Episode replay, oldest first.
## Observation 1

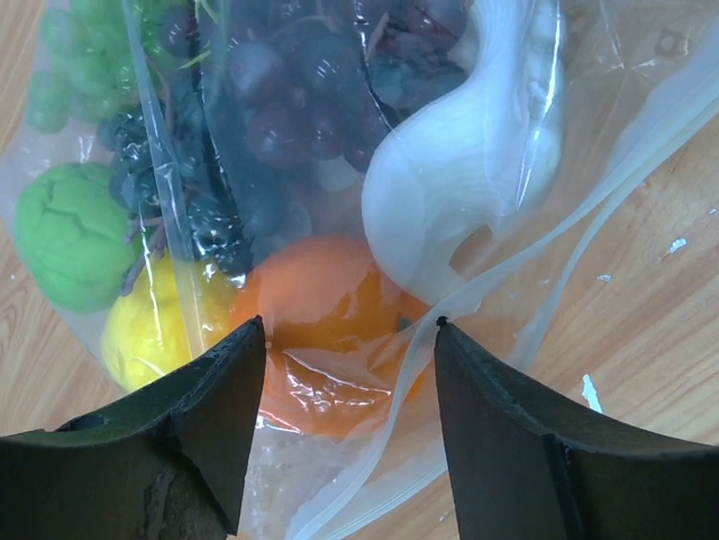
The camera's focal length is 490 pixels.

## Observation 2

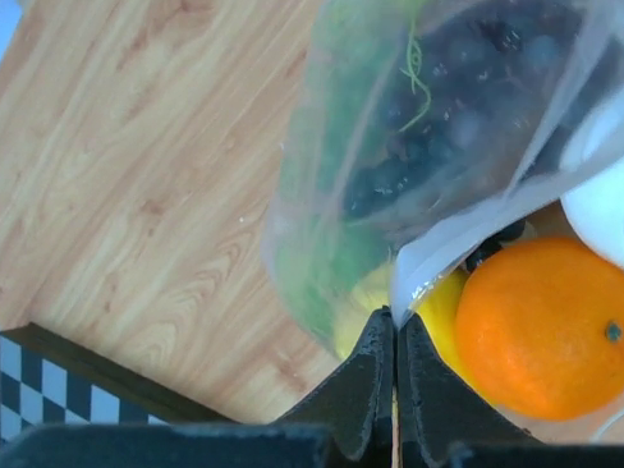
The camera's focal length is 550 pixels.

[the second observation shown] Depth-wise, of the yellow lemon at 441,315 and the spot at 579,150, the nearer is the spot at 579,150.
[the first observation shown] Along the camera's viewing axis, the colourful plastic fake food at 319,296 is 5.6 inches out.
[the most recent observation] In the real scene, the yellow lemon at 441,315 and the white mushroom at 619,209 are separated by 3.6 inches, point to point.
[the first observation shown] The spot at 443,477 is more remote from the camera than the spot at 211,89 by 1.9 inches.
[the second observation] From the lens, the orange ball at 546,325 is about 8.5 inches away.
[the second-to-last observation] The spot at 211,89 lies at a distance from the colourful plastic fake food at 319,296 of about 3.3 inches.
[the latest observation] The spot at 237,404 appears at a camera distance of 17.3 inches.
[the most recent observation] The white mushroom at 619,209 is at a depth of 8.6 inches.
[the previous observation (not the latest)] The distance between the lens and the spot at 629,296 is 7.1 inches.
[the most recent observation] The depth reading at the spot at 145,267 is 19.3 inches.
